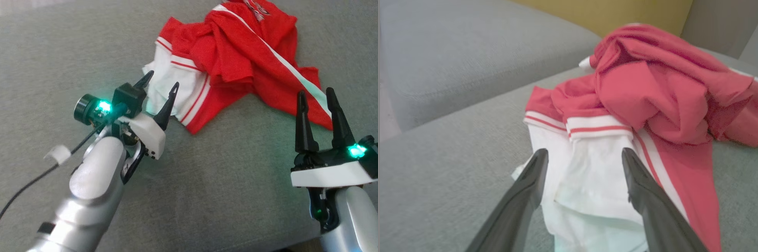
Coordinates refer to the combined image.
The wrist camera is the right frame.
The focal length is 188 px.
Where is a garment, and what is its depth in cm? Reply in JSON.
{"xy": [656, 92], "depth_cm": 13.5}
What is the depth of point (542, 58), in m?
0.46
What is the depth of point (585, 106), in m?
0.16
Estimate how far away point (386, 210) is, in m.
0.14
